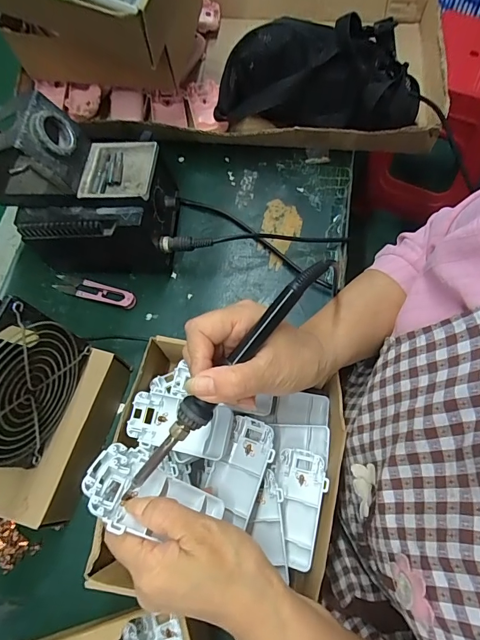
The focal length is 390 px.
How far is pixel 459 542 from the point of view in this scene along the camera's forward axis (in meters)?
0.20

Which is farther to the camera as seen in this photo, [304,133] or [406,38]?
[406,38]

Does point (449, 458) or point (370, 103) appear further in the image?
point (370, 103)

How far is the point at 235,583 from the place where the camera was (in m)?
0.23

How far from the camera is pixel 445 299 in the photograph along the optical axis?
275 millimetres

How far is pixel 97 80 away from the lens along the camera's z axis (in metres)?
0.56

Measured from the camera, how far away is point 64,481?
373 mm

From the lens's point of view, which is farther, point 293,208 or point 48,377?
point 293,208

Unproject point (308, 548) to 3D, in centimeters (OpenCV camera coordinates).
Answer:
(5.9, 19.4, 31.0)

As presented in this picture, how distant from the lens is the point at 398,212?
1.24m

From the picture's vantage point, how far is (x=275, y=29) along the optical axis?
1.584 ft

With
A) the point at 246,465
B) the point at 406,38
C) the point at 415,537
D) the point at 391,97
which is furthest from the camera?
the point at 406,38

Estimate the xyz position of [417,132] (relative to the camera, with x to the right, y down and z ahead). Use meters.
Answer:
(0.220, -0.228, 0.478)

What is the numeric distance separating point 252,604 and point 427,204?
1.25m

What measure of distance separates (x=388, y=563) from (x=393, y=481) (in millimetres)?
54

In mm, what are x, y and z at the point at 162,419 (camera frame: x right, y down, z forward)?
(-69, 93, 354)

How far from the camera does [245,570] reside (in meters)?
0.24

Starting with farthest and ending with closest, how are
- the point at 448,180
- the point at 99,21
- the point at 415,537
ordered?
the point at 448,180 > the point at 99,21 > the point at 415,537

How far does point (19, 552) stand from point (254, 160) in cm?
52.0

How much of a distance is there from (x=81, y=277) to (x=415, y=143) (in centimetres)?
45.1

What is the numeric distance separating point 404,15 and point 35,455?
0.77 m

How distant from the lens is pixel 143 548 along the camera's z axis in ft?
0.80

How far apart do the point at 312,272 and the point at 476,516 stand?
6.96 inches
